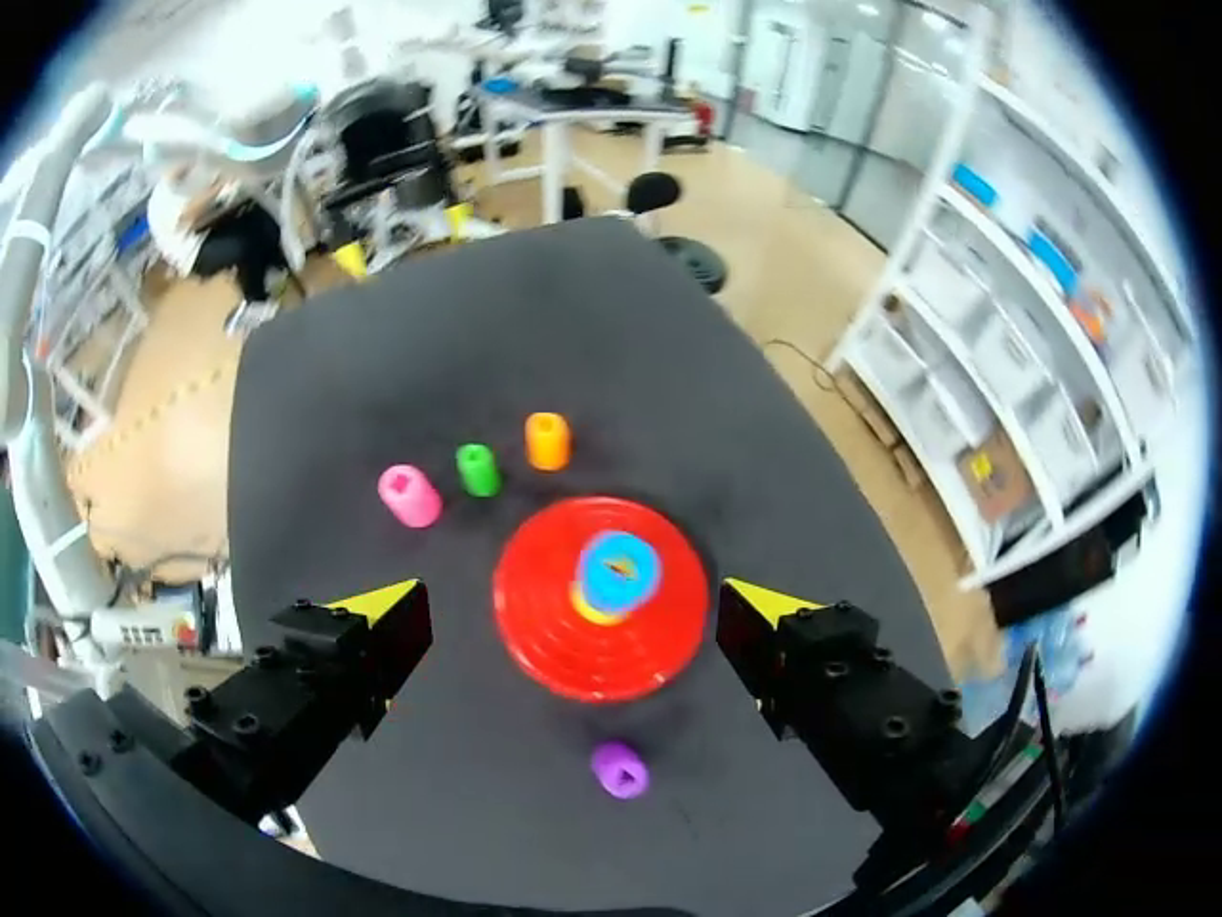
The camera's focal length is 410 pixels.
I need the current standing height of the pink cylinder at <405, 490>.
About 5cm

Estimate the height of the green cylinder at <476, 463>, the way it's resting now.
About 5cm

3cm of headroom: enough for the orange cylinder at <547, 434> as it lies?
Nope

